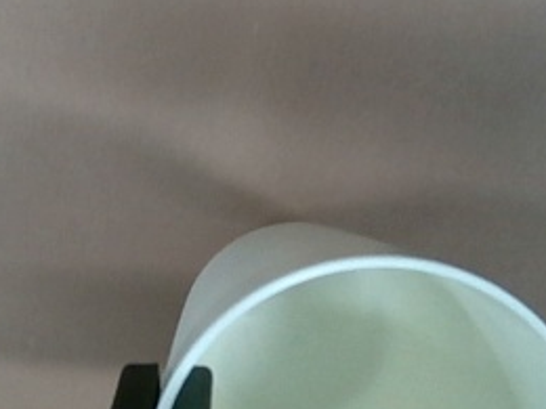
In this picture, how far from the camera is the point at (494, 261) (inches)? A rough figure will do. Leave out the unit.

10

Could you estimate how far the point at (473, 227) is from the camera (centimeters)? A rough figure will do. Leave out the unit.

24

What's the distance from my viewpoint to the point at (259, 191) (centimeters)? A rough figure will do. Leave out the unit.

23

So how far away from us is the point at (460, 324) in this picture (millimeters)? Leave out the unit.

219

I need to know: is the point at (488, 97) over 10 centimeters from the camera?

Yep

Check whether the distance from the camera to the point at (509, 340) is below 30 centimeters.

Yep

